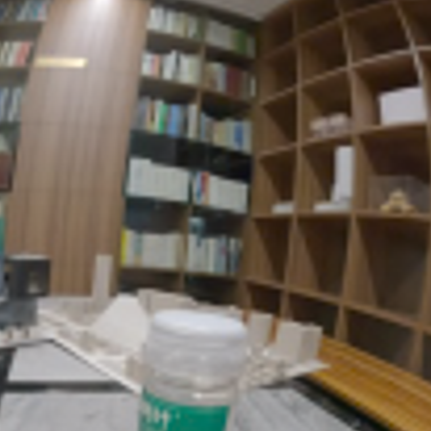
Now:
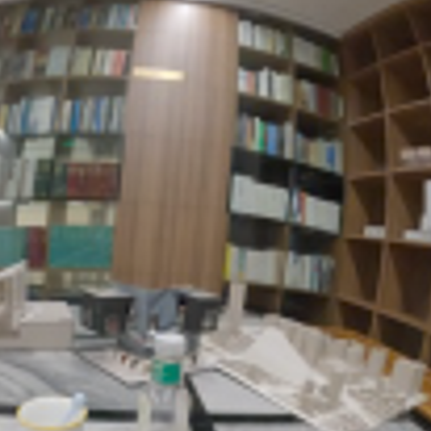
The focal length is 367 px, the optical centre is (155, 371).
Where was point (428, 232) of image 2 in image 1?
[341, 200]
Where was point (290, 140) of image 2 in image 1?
[194, 120]
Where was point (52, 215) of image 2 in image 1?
out of view
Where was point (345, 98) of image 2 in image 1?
[258, 77]
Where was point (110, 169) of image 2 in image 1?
[5, 158]
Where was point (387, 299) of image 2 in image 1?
[297, 276]
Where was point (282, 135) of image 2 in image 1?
[185, 116]
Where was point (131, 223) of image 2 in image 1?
[23, 212]
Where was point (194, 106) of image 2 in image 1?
[93, 91]
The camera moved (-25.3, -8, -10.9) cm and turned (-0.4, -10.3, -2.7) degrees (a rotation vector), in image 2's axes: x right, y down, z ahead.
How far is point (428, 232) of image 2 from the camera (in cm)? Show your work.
In image 1: (341, 200)
Lens distortion: too large to triangulate
Depth by eye ≈ 154.8 cm
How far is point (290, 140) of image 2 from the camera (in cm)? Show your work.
In image 1: (194, 120)
Lens distortion: too large to triangulate
Depth by eye ≈ 216.7 cm
